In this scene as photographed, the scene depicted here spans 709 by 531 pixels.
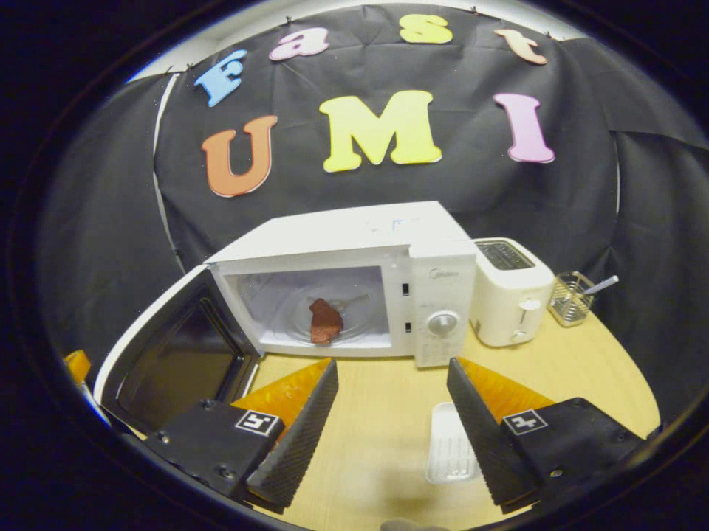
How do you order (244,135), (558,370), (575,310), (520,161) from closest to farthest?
(558,370), (575,310), (520,161), (244,135)

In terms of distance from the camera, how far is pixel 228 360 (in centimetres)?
34.3

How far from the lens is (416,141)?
0.599 m

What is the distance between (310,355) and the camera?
43.1 centimetres

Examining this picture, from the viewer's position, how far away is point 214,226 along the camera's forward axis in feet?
2.652

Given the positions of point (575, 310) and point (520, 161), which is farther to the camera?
point (520, 161)

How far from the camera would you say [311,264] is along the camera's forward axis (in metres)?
0.318

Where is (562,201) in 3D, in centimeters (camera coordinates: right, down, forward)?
(68.4, -25.6, 53.0)

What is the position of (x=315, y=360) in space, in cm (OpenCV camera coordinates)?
(-8.0, 20.6, 41.9)

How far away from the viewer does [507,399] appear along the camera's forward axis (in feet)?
0.236

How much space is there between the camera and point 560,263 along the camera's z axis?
2.024ft

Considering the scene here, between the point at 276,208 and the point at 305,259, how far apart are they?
20.29 inches

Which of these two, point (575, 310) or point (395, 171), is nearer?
point (575, 310)

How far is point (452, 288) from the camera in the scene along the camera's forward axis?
26.8 cm

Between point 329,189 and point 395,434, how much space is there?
2.337 ft

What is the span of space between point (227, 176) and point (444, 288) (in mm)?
826

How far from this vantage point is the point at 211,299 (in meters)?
0.322

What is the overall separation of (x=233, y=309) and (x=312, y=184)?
1.650 feet

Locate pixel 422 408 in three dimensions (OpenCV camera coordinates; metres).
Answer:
(0.095, 0.246, 0.285)

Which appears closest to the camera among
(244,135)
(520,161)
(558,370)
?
(558,370)

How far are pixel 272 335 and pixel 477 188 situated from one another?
707 mm

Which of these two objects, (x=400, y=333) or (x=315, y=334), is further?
(x=315, y=334)

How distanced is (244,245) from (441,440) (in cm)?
47.8
